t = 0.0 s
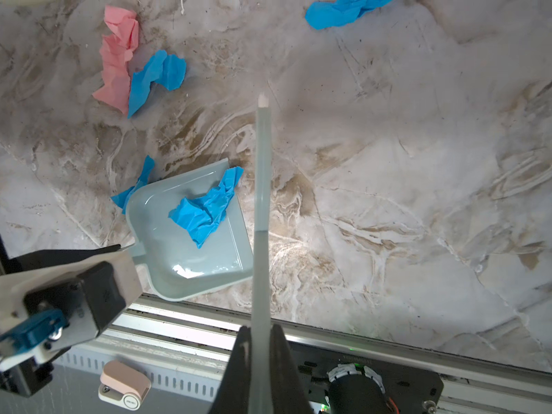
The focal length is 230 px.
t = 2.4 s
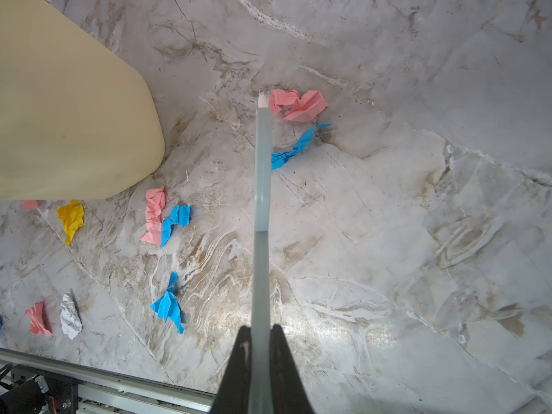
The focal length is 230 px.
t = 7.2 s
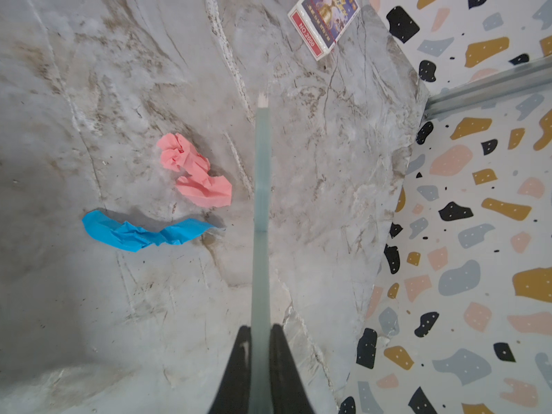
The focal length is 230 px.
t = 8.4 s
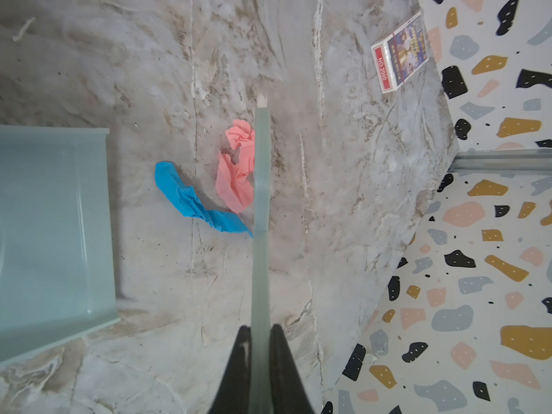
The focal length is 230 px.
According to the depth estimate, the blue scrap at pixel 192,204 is 20 centimeters from the camera.
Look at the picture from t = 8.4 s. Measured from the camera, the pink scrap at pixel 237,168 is 22 centimeters away.
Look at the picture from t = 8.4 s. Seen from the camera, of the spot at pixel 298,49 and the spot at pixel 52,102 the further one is the spot at pixel 298,49.
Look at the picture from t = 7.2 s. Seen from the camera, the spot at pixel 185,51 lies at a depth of 20 centimeters.
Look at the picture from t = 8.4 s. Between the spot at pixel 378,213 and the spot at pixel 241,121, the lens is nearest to the spot at pixel 241,121.
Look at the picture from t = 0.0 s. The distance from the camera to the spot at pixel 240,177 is 25 centimeters.
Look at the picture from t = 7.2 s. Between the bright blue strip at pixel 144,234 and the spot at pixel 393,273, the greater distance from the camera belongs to the spot at pixel 393,273.
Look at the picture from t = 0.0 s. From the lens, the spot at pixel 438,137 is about 23 centimeters away.
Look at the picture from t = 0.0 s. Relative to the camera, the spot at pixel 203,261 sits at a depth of 27 centimeters.
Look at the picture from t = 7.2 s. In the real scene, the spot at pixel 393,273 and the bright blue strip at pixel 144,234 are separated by 40 centimeters, point to point.
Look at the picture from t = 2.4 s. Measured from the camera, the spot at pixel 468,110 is 26 centimeters away.
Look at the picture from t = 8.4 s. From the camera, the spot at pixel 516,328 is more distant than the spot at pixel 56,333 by 20 centimeters.
